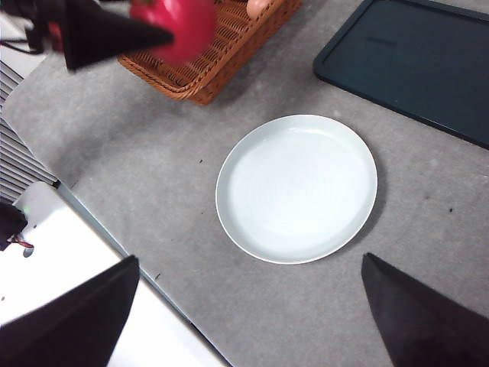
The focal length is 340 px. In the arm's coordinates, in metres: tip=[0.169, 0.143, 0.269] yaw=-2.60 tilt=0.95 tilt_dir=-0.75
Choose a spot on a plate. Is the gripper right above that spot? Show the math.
Plate: at (297, 187)
Going straight down, the gripper lands at: (343, 340)
Offset right in the image: about -0.030 m
Offset up in the image: about 0.162 m
Image right, in the arm's axes = (cos(yaw), sin(yaw)) = (cos(-2.60), sin(-2.60)) = (-0.857, -0.516)
Image up, in the arm's axes = (-sin(yaw), cos(yaw)) = (0.516, -0.857)
Move = offset right * image right + offset up * image up = -0.030 * (-0.857, -0.516) + 0.162 * (0.516, -0.857) = (0.109, -0.123) m
New position = tip + move = (0.169, 0.143) + (0.109, -0.123) = (0.278, 0.020) m
Distance to move = sqrt(0.109^2 + (-0.123)^2) = 0.164 m
Lined up (within 0.02 m)? 0.164 >= 0.02, so no
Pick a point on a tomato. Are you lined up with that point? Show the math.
Tomato: at (176, 23)
Going straight down, the gripper lands at: (343, 340)
Offset right in the image: about -0.083 m
Offset up in the image: about 0.225 m
Image right, in the arm's axes = (cos(yaw), sin(yaw)) = (cos(-2.60), sin(-2.60)) = (-0.857, -0.516)
Image up, in the arm's axes = (-sin(yaw), cos(yaw)) = (0.516, -0.857)
Move = offset right * image right + offset up * image up = -0.083 * (-0.857, -0.516) + 0.225 * (0.516, -0.857) = (0.187, -0.150) m
New position = tip + move = (0.169, 0.143) + (0.187, -0.150) = (0.356, -0.007) m
Distance to move = sqrt(0.187^2 + (-0.150)^2) = 0.240 m
Lined up (within 0.02 m)? 0.240 >= 0.02, so no
